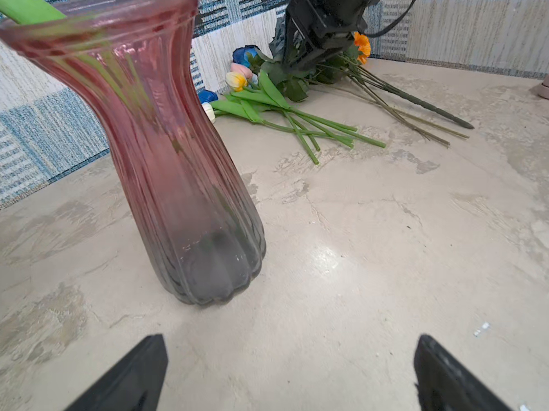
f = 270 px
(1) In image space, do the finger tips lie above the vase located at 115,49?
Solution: no
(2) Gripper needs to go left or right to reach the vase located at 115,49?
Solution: left
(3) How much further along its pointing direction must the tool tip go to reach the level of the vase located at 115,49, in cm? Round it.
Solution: 8 centimetres
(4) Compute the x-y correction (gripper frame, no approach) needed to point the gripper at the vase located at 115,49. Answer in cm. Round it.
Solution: left 7 centimetres and up 9 centimetres
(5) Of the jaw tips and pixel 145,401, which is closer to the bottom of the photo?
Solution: pixel 145,401
